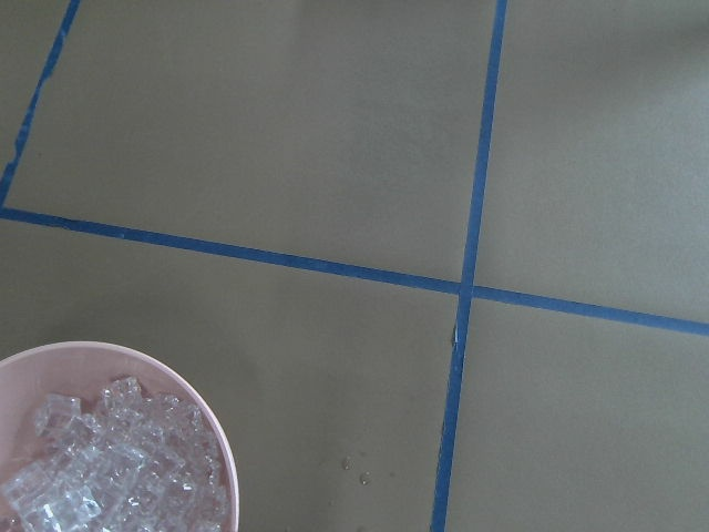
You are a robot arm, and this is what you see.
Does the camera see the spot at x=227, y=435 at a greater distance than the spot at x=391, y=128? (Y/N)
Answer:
N.
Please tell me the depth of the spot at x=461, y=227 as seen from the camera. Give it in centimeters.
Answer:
Roughly 43.5 cm.
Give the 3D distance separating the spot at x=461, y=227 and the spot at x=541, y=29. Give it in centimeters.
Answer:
Roughly 21.7 cm.
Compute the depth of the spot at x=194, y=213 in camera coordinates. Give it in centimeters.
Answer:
Roughly 43.6 cm.
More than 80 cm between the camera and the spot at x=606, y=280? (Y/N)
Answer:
N.
